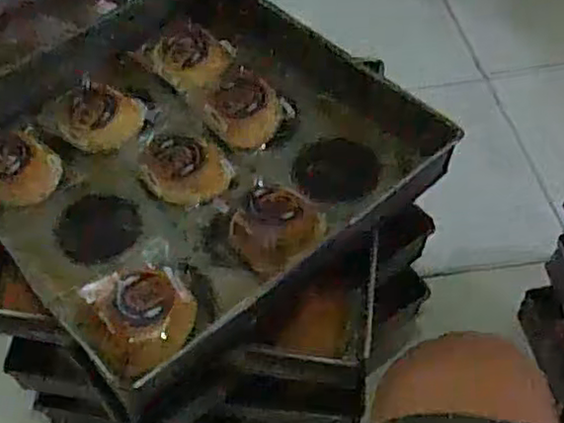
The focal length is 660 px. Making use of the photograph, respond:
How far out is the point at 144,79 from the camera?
788mm

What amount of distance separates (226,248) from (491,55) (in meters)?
1.327

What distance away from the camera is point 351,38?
1724mm

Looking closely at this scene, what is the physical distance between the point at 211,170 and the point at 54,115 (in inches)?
8.39

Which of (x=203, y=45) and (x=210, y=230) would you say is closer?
(x=210, y=230)

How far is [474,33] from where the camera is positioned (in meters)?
1.797

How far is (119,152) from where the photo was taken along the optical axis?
2.412ft

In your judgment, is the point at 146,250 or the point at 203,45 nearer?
the point at 146,250

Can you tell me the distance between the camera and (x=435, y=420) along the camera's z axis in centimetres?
39.8

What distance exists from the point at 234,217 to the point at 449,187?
0.494m

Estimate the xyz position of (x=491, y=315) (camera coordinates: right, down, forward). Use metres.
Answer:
(0.294, 0.147, 0.976)

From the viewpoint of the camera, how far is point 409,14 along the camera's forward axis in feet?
5.442

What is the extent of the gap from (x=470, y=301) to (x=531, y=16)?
1.062m

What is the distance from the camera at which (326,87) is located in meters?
0.754

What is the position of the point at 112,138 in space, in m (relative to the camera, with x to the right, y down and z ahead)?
(-0.194, -0.083, 0.741)

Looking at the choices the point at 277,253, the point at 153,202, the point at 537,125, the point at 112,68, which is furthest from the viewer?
the point at 537,125

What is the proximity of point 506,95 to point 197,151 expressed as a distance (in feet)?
4.215

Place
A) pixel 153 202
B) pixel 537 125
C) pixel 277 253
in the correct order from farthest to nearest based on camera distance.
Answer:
pixel 537 125 > pixel 153 202 > pixel 277 253

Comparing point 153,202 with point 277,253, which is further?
point 153,202

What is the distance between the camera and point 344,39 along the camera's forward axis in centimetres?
173.2

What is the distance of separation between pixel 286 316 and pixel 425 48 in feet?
3.803

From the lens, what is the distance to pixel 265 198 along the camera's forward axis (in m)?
0.657

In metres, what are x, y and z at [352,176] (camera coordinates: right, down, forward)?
(0.074, -0.038, 0.723)
